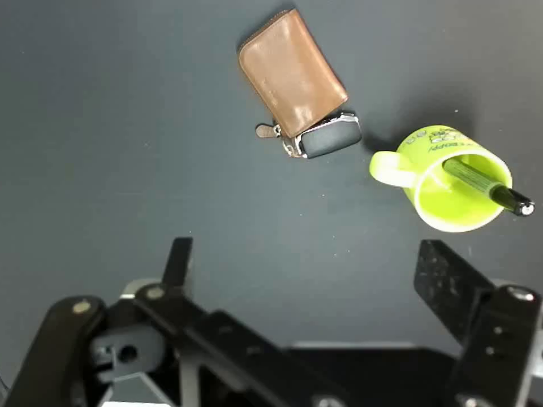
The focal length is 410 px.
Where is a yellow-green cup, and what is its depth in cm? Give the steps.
Location: (452, 207)
Endpoints: (404, 140), (494, 217)
Apparent size = sqrt((494 - 404)**2 + (217 - 140)**2) = 118 px
Real size ~ 12.1 cm
Depth = focal length * real size / apparent size = 410 * 12.1 / 118 = 42.0 cm
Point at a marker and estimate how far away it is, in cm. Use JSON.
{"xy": [505, 196], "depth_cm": 37.4}
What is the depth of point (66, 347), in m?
0.092
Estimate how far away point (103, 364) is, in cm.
11.2
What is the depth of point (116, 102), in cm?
49.5
